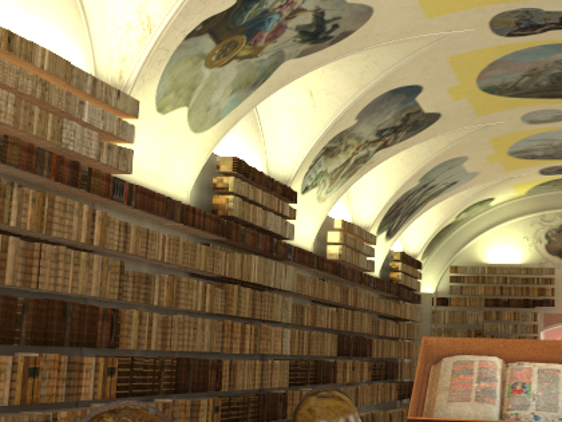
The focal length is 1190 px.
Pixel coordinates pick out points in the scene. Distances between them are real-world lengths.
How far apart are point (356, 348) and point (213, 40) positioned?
43.5 feet

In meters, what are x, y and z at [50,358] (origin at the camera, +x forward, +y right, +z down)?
(12.74, -2.37, 1.51)

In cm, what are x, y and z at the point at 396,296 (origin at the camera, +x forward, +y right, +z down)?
(3351, 326, 240)

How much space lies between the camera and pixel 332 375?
25.4 meters

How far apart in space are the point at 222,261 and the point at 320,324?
256 inches

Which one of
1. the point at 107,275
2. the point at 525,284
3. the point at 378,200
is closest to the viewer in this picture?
the point at 107,275

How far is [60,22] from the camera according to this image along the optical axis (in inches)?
557

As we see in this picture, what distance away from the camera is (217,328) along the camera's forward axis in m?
17.9

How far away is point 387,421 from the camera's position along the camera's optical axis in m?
29.2

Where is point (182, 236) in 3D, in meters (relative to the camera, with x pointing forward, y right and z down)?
(18.03, -1.45, 0.37)

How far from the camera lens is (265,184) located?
20321 mm

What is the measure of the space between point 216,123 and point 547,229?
22.8 metres

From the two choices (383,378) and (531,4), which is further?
(383,378)

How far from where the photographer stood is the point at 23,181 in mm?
13399

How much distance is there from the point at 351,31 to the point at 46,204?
721 cm

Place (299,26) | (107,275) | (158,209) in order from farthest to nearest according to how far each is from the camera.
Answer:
(299,26) → (158,209) → (107,275)

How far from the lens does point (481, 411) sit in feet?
25.9

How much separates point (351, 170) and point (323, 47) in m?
7.19

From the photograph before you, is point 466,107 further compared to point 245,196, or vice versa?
point 466,107

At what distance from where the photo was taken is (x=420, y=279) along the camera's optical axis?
3718cm

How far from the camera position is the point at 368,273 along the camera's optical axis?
105 feet

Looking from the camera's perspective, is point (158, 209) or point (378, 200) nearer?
point (158, 209)

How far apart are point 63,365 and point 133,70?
12.8 feet
